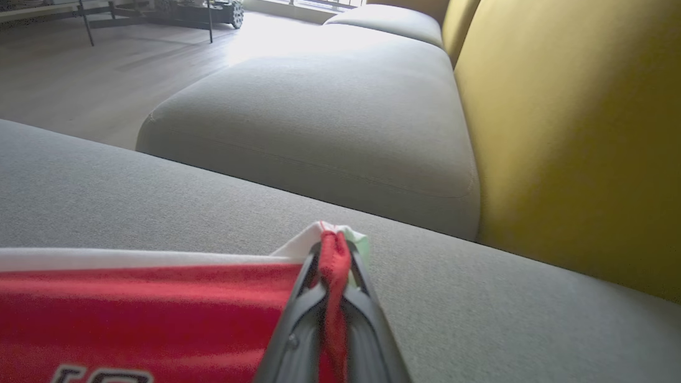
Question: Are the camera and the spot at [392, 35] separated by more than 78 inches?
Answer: no

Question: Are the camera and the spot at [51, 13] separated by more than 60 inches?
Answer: yes

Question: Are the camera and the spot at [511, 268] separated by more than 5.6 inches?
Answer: yes

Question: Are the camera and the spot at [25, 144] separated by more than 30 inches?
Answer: no

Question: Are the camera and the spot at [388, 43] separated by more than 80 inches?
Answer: no

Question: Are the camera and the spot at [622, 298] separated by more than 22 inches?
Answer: no

